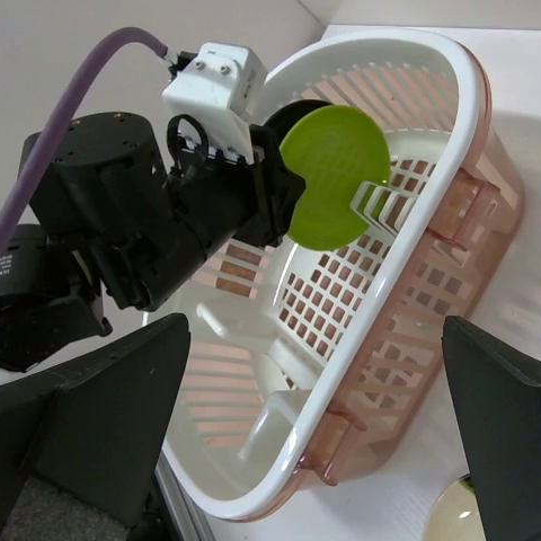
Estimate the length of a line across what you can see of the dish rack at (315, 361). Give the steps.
True size ≈ 37.5 cm
Edge pixels: (208, 512), (450, 40)
Apparent size = √((450 − 208)² + (512 − 40)²) = 530 px
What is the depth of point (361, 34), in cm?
37.7
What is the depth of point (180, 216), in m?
0.28
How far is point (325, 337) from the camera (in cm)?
50.8
